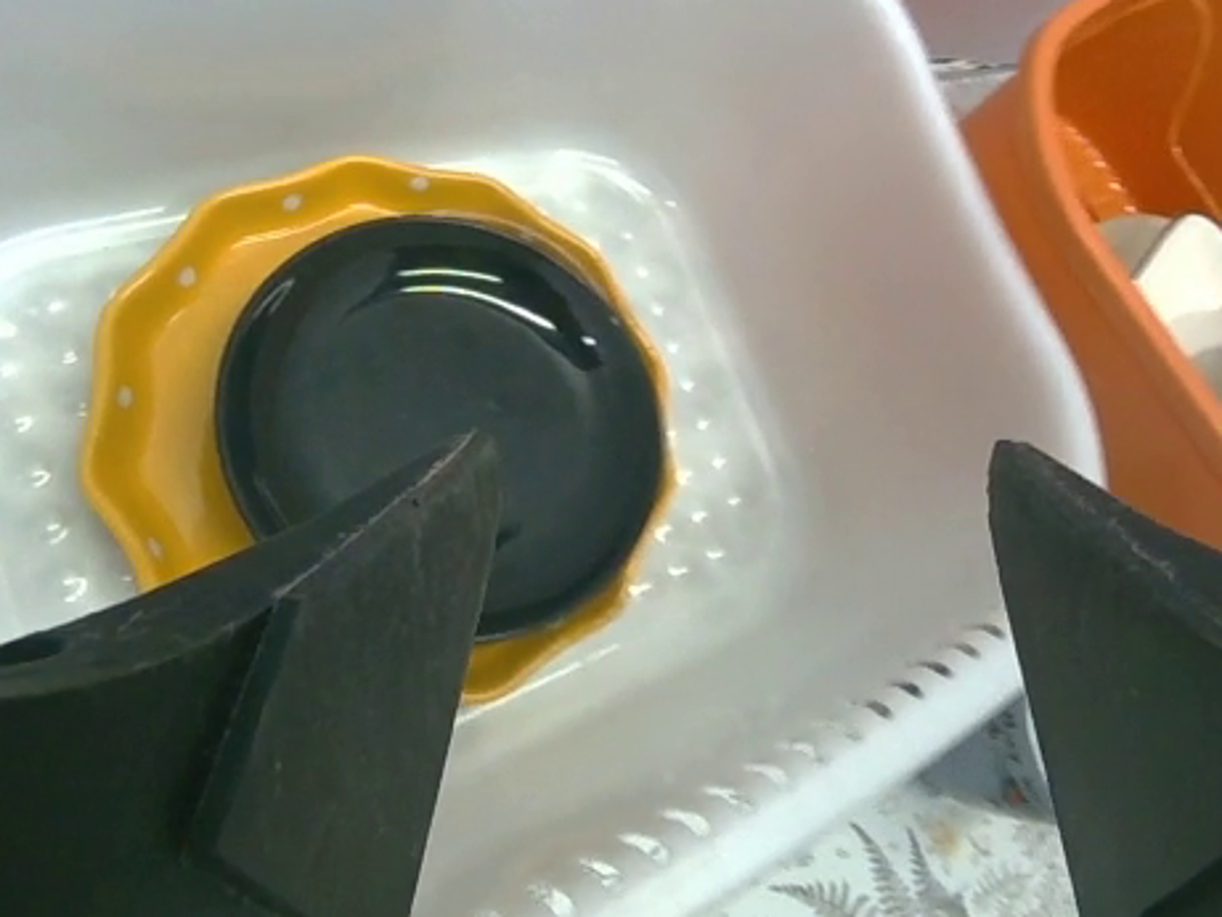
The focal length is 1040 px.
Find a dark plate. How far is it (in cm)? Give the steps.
Pixel: (409, 332)
Edge pixels: (240, 320), (653, 507)
Size in the image = sqrt((653 - 240)**2 + (507 - 320)**2) = 453 px
Physical size ~ 15.0 cm
Depth = focal length * physical size / size in the image = 1040 * 15.0 / 453 = 34.4 cm
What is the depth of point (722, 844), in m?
0.234
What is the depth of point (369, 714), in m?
0.101
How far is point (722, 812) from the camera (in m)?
0.240
